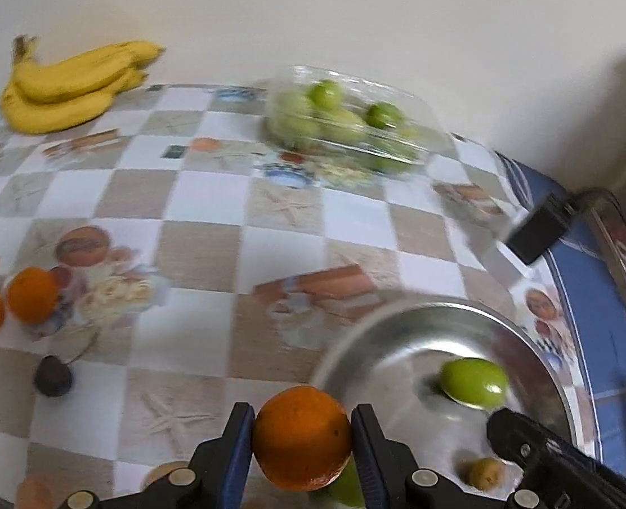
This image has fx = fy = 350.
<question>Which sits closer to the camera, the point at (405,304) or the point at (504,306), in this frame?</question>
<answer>The point at (405,304) sits closer.</answer>
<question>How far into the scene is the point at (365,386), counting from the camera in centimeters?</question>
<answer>It's about 21.5 centimetres away.</answer>
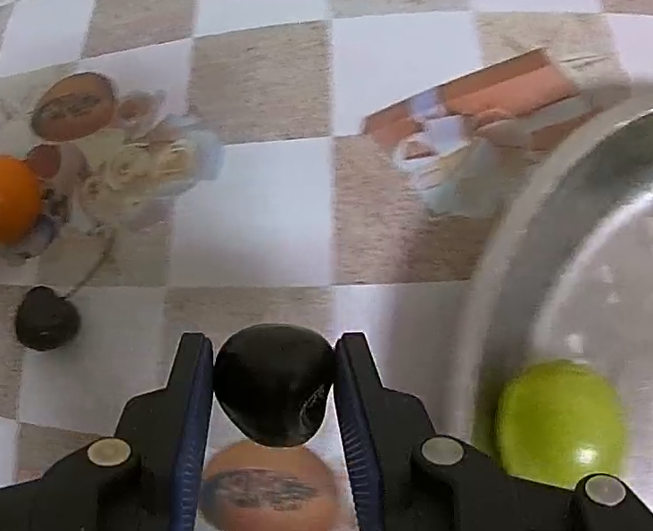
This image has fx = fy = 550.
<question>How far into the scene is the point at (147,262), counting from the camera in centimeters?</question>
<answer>It's about 21.5 centimetres away.</answer>
